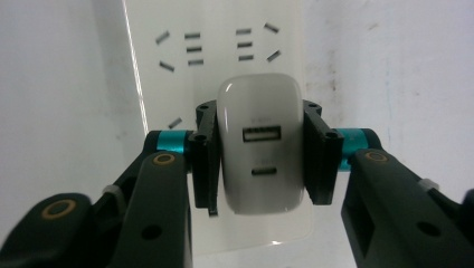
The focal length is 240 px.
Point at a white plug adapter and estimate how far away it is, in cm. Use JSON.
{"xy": [258, 98], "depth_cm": 8.3}
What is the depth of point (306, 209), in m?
0.138
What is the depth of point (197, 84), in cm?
12.2
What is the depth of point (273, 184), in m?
0.085
